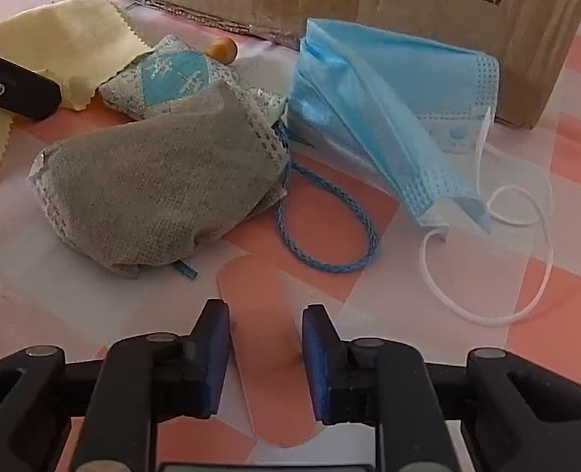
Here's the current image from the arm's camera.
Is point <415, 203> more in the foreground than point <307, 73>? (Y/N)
Y

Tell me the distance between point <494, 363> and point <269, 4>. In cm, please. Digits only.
21.3

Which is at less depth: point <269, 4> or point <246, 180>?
point <246, 180>

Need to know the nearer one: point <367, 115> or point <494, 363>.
point <494, 363>

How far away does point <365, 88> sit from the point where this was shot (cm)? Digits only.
16.8

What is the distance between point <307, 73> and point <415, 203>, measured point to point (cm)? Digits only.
6.3

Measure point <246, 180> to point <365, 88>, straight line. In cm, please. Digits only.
5.1

